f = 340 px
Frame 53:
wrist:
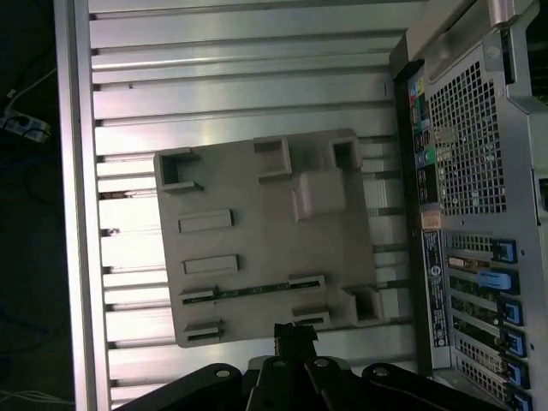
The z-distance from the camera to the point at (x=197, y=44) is 37.1 cm.
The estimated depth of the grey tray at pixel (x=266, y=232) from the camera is 35.6 cm.
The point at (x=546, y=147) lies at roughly 20.1 cm from the camera.
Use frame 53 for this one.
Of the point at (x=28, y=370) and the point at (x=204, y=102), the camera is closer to the point at (x=204, y=102).
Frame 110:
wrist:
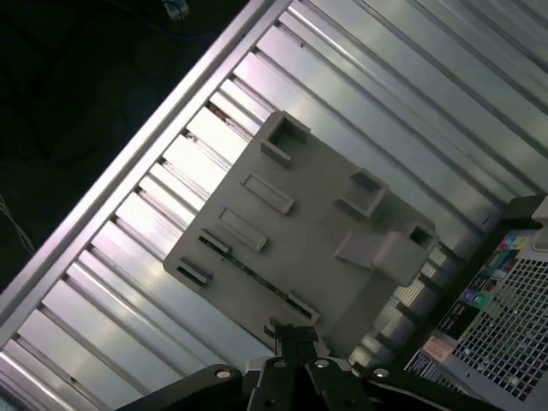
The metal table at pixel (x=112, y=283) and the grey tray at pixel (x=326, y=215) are 23.7 cm apart.
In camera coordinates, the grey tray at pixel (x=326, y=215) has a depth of 35.8 cm.
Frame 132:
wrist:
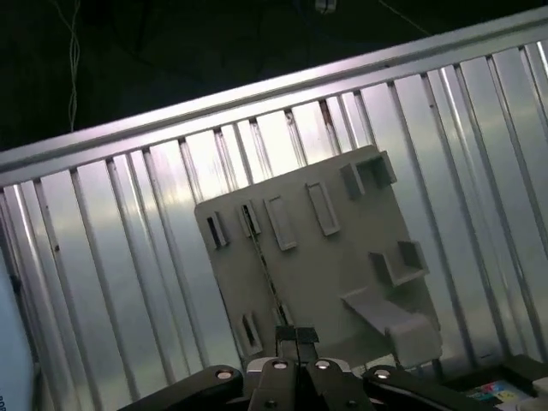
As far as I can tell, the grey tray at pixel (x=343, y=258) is 35.7 cm from the camera.
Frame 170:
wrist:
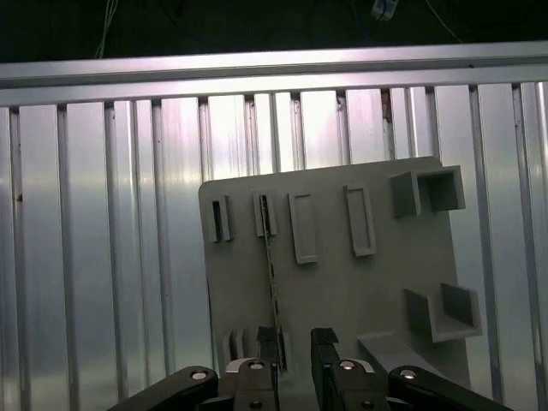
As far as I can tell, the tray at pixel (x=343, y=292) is 28.0 cm from the camera.
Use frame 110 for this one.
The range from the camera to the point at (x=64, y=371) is 35.7 cm.
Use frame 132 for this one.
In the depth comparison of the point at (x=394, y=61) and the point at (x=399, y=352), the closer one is the point at (x=399, y=352).
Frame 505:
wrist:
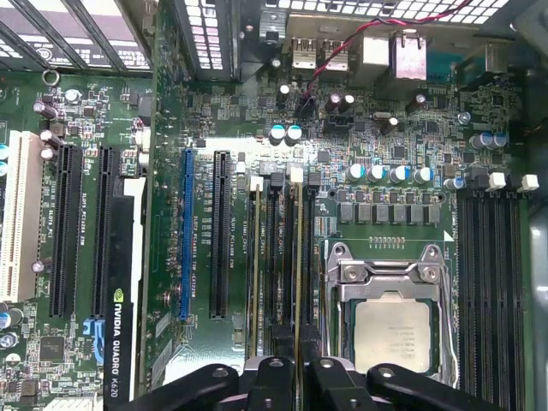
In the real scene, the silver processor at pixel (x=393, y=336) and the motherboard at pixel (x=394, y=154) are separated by 10.4 cm, point to point.
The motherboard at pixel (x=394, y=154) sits 20.1 cm from the camera.
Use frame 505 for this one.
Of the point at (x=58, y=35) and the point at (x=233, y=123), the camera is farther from the point at (x=233, y=123).
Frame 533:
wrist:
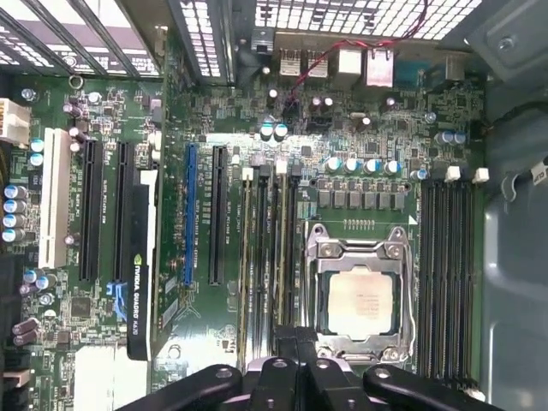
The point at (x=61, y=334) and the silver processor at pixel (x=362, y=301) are 19.5 cm apart.
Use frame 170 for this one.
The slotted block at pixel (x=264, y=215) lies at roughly 26.6 cm from the camera.
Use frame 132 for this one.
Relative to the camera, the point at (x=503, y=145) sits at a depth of 37.7 cm.
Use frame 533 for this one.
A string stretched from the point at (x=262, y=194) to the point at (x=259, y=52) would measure 8.8 cm.
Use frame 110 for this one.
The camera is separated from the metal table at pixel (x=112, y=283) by 35.8 cm.
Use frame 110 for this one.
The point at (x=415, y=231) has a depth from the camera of 33.6 cm.
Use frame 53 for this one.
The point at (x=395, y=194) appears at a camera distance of 36.9 cm.
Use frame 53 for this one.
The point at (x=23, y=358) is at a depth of 113.8 cm.
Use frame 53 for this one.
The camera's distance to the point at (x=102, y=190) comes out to 36.2 cm.
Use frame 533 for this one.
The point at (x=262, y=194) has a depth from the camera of 22.4 cm.
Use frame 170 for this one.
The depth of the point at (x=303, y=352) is 27.8 cm.
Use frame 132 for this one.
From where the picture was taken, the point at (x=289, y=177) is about 36.0 cm away.
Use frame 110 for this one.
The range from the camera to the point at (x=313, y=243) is 35.7 cm.
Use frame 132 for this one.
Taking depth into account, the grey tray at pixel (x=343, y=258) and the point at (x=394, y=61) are 22.7 cm apart.
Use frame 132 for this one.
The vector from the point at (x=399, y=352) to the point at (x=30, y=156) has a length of 39.5 cm.
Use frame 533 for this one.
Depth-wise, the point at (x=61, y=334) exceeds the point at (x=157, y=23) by 6.0 cm.
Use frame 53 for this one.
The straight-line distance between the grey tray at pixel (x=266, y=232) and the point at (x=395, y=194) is 14.6 cm.
